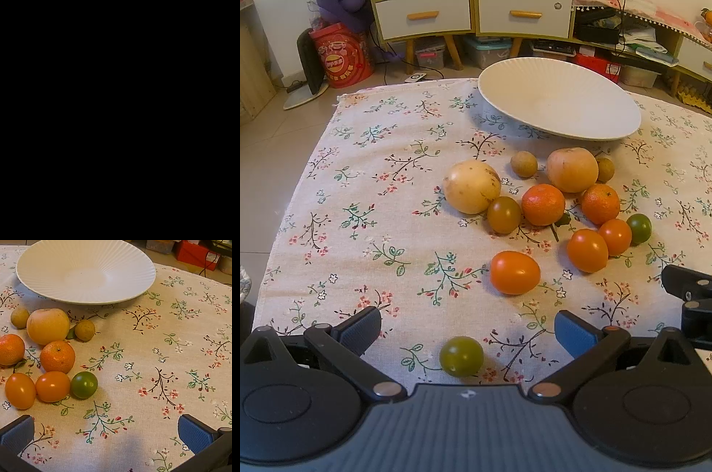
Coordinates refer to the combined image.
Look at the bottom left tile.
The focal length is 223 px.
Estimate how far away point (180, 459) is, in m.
0.198
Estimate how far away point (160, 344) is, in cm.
28.1
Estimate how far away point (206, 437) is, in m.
0.095
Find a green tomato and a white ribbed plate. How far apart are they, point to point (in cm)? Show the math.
Green tomato: at (84, 385), depth ≈ 22.0 cm
White ribbed plate: at (48, 261), depth ≈ 33.2 cm
Offset in the image plane ≈ 20.6 cm
Depth offset = 33.2 − 22.0 = 11.2 cm
Total distance = √(offset in the image plane² + depth offset²) = √(20.6² + 11.2²) = 23.4 cm
